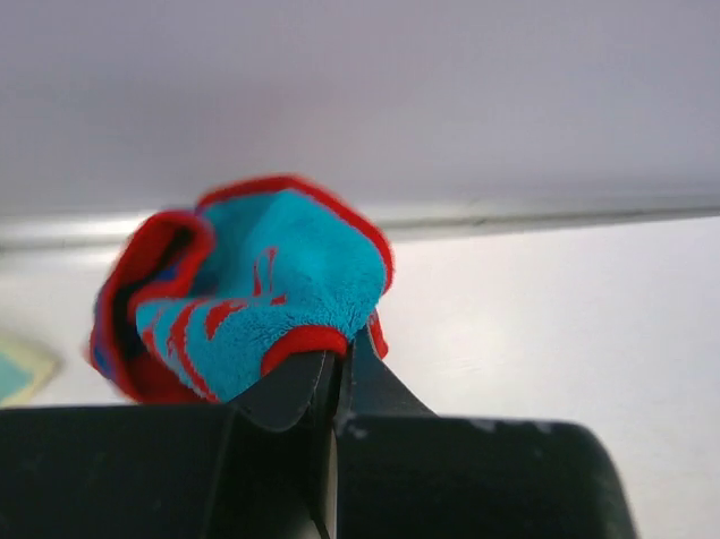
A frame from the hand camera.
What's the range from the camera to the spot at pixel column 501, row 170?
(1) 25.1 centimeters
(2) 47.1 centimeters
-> (2) 47.1 centimeters
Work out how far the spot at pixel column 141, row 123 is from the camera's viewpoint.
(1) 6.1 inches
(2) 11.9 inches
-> (2) 11.9 inches
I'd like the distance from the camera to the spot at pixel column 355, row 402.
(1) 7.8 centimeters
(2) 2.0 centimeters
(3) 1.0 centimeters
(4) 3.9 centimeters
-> (1) 7.8 centimeters
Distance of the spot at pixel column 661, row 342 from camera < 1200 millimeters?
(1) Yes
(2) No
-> (1) Yes
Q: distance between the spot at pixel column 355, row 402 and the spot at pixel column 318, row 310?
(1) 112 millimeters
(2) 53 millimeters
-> (2) 53 millimeters
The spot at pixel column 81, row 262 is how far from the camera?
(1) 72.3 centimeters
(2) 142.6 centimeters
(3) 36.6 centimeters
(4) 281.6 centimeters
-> (3) 36.6 centimeters
